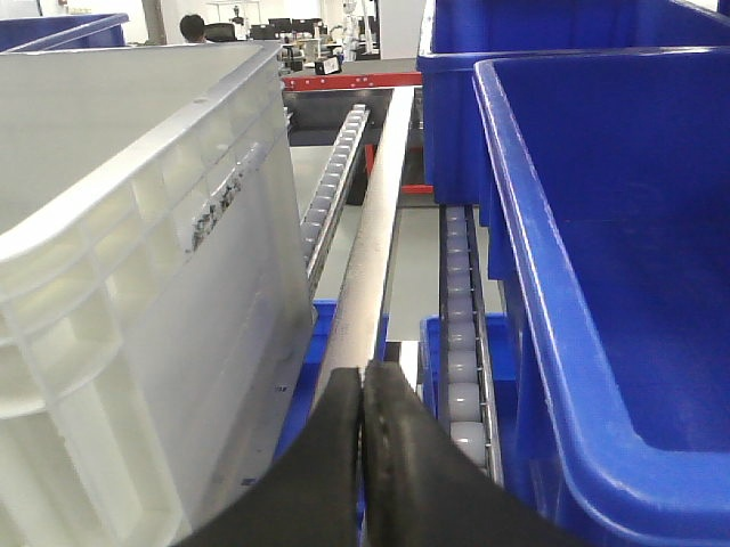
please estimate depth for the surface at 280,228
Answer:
Around 40.2 centimetres.
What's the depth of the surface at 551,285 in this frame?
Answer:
21.0 centimetres.
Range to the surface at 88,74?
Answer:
About 39.7 centimetres from the camera.
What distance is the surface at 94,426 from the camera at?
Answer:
The surface at 94,426 sits about 20.0 centimetres away.
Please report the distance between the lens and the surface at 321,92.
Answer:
That's 111.4 centimetres.
